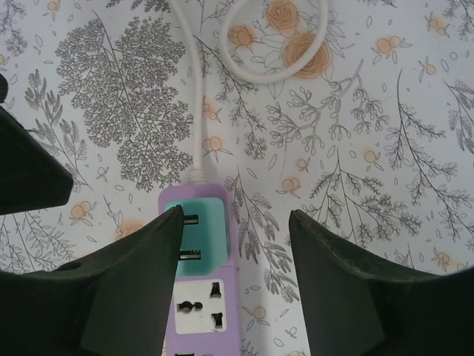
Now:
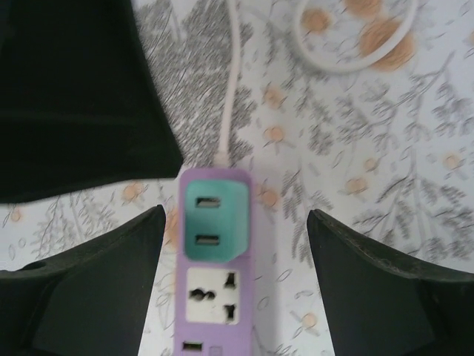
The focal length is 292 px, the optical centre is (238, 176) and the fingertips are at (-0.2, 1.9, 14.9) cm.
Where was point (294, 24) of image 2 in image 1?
[223, 40]
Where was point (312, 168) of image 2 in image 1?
[251, 172]
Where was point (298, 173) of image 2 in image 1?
[237, 178]
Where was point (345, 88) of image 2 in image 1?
[273, 96]
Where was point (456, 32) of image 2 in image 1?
[364, 41]
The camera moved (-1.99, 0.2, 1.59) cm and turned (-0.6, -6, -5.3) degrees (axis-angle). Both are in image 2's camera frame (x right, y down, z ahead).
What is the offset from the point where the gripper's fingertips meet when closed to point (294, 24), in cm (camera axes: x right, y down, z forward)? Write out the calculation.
In image 1: (223, 40)
Lens distortion: small
With the camera's turn undone = (223, 40) rotated by (0.6, 6, 5.3) degrees = (266, 37)
Shift in x = 266 - 294 = -28 px
Pixels from centre = 266 - 238 = 28 px
Depth = (focal length * move right - pixels from centre * move ahead) / shift = (292 * (-1.99) - 28 * 1.59) / (-28) = (-581.08 - 44.52) / (-28) = -625.6 / (-28) = 22.3 cm
Right of the camera = (x - centre x) * depth / focal length = (294 - 238) * 22.3 / 292 = 4.3 cm
Down from the camera = (y - centre y) * depth / focal length = (24 - 176) * 22.3 / 292 = -11.6 cm
Offset = (right, down, depth) - fingertips = (4.3, -11.6, 22.3) - (-0.2, 1.9, 14.9) = (4.5, -13.5, 7.4) cm
Would closing now pinch that exact spot? no
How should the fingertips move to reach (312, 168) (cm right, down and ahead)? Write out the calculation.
In image 1: (251, 172)
Lens distortion: small
With the camera's turn undone = (251, 172) rotated by (0.6, 6, 5.3) degrees = (282, 172)
Shift in x = 282 - 312 = -30 px
Pixels from centre = 282 - 238 = 44 px
Depth = (focal length * move right - pixels from centre * move ahead) / shift = (292 * (-1.99) - 44 * 1.59) / (-30) = (-581.08 - 69.96) / (-30) = -651.04 / (-30) = 21.7 cm
Right of the camera = (x - centre x) * depth / focal length = (312 - 238) * 21.7 / 292 = 5.5 cm
Down from the camera = (y - centre y) * depth / focal length = (168 - 176) * 21.7 / 292 = -0.6 cm
Offset = (right, down, depth) - fingertips = (5.5, -0.6, 21.7) - (-0.2, 1.9, 14.9) = (5.7, -2.5, 6.8) cm
Would closing now pinch that exact spot? no
